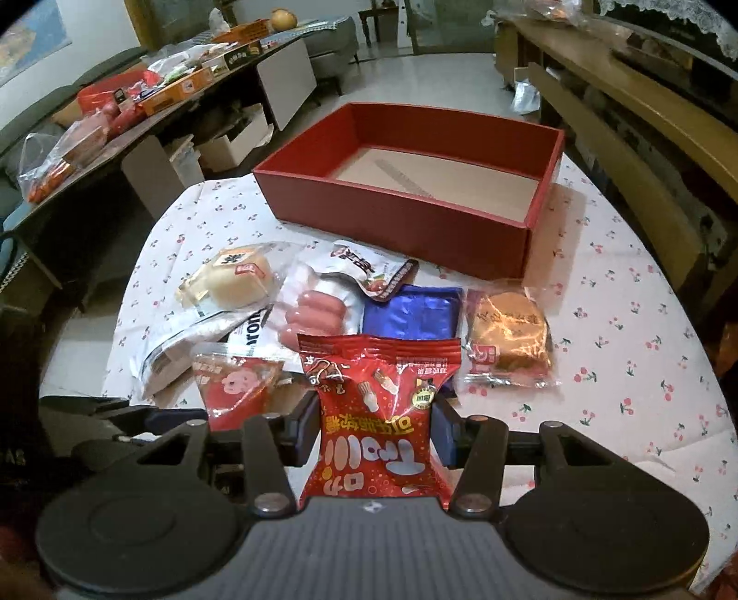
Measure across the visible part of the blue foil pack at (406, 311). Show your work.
Actual span ≈ 7.4 cm
Endpoints: (363, 309), (459, 315)
Span in the image = √((459 - 363)² + (315 - 309)²) = 96 px
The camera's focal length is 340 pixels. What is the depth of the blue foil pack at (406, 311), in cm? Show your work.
Depth = focal length · actual span / span in the image = 340 · 7.4 / 96 = 26.2 cm
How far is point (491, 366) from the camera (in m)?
0.218
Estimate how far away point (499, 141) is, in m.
0.342
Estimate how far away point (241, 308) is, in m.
0.281
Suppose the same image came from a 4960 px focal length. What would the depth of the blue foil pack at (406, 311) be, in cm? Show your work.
Depth = focal length · actual span / span in the image = 4960 · 7.4 / 96 = 382.3 cm
